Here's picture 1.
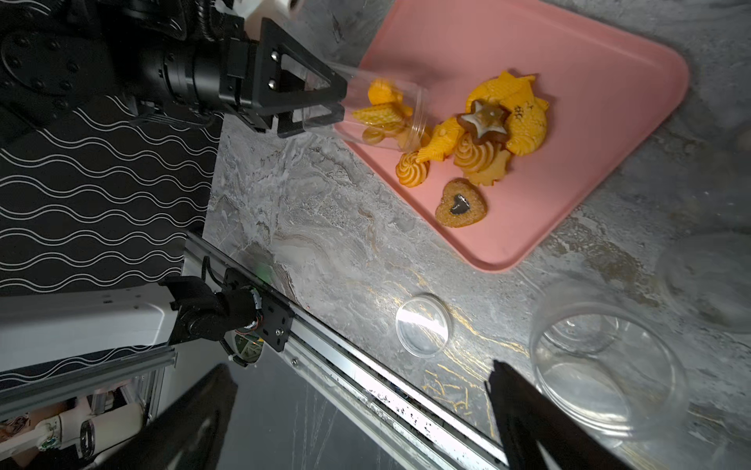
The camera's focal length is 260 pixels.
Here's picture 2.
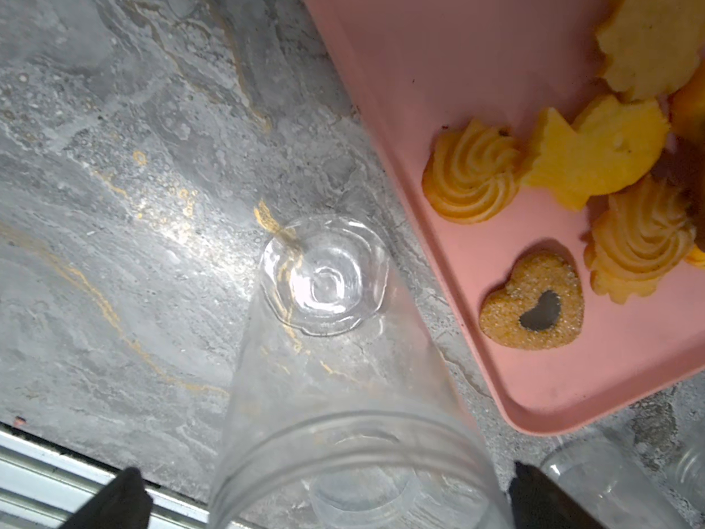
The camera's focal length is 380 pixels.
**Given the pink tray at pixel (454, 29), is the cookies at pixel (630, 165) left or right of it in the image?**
Right

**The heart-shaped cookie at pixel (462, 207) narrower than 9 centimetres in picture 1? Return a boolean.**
True

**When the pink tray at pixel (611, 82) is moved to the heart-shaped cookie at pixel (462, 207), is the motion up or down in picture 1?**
Down

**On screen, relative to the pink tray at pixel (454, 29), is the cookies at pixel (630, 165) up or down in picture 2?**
Down

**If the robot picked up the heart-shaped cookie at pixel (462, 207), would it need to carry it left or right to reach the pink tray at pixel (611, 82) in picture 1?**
Right

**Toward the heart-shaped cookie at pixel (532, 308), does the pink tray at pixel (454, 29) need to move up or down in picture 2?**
Down

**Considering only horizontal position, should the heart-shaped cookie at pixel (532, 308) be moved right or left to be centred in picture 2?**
Left

